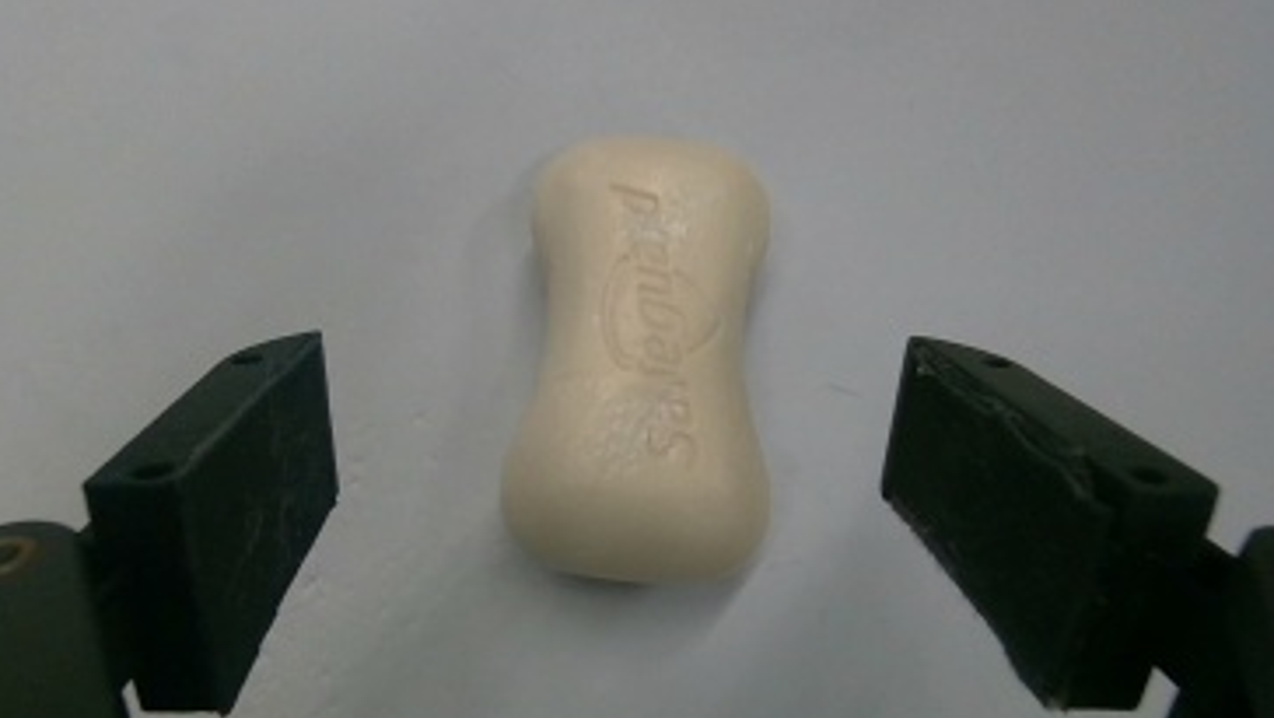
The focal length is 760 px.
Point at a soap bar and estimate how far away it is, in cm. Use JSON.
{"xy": [631, 478], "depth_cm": 13.3}
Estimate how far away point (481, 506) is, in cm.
16.1
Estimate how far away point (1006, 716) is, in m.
0.149
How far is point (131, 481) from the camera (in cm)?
6.9
